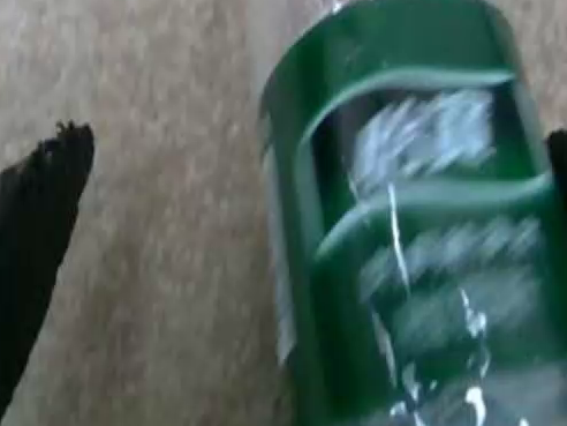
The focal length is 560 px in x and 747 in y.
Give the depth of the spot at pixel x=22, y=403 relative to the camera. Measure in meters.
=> About 0.135 m.
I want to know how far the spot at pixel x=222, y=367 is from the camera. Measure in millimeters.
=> About 141 mm.
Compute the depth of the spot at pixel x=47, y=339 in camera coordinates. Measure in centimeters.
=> About 13.9 cm.
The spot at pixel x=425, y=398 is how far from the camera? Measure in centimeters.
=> About 8.7 cm.
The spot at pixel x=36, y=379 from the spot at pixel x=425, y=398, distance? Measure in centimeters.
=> About 9.5 cm.
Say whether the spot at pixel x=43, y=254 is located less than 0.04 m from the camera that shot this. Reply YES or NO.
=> NO.
